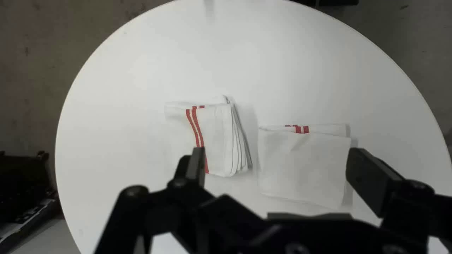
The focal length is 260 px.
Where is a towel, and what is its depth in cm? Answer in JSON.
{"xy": [302, 150], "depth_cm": 48.9}
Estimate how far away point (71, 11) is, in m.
1.56
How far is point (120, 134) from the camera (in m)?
0.62
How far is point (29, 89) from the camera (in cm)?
179.5
